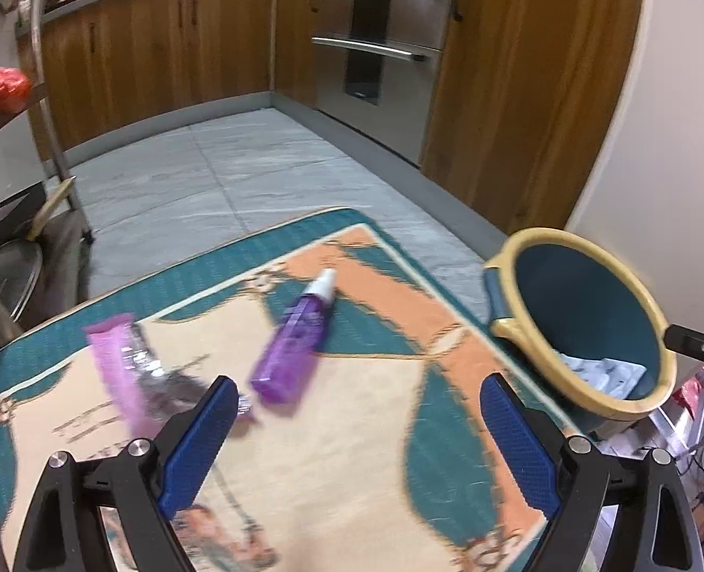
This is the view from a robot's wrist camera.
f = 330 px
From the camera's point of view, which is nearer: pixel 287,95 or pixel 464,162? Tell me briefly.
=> The closer one is pixel 464,162.
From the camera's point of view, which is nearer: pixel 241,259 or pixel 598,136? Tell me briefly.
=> The closer one is pixel 241,259.
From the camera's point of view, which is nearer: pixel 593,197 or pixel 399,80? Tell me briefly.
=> The closer one is pixel 593,197.
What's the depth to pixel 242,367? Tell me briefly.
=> The camera is 24.1 centimeters from pixel 242,367.
